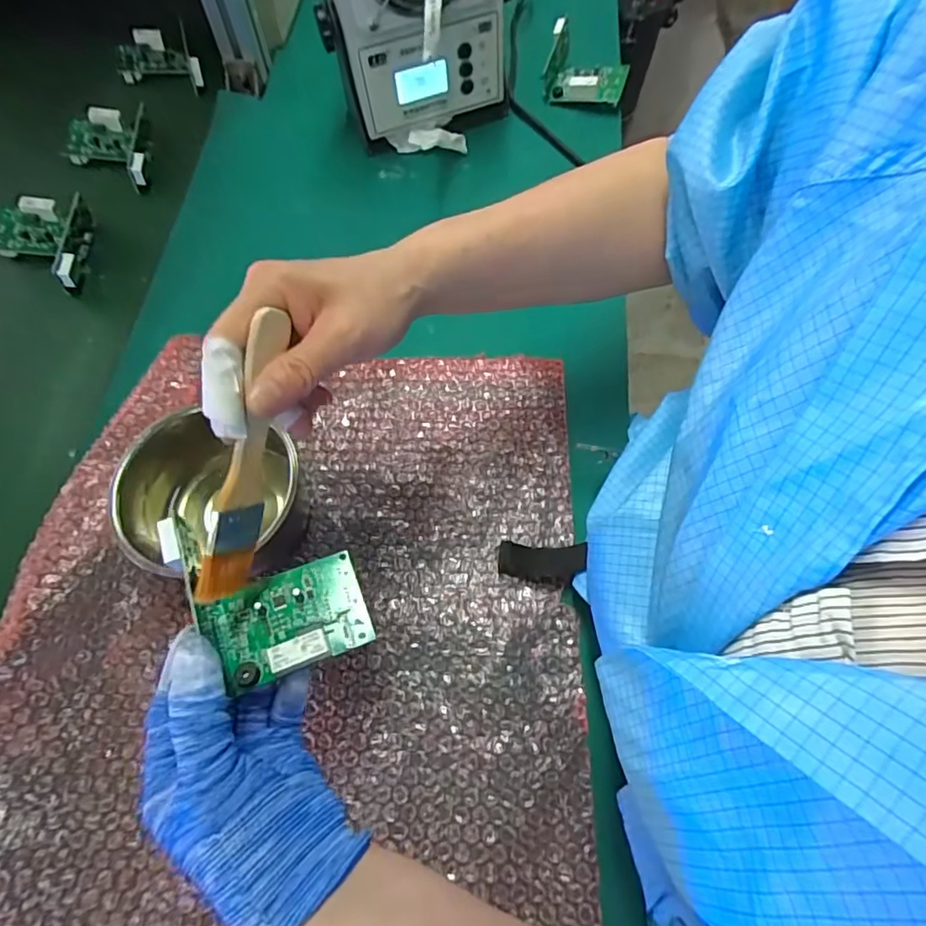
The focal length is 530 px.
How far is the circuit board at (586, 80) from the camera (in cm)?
60.8
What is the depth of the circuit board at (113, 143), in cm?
58.8
